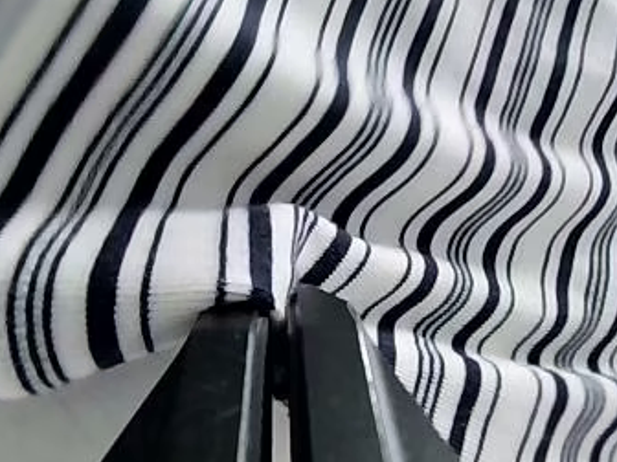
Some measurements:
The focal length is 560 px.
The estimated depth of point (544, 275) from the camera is 14.6 cm.
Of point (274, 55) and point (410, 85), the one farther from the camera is point (410, 85).
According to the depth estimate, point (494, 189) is 13.9 cm from the camera.
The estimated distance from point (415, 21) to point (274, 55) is 4.5 cm.
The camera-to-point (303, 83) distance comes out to 11.3 cm.
